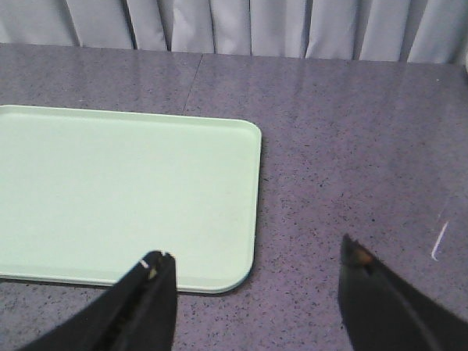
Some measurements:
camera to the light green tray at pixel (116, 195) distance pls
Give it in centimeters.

41.5 centimetres

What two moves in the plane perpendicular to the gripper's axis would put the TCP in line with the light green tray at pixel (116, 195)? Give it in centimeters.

left 14.6 centimetres; down 10.0 centimetres

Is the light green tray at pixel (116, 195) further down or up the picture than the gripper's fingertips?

up

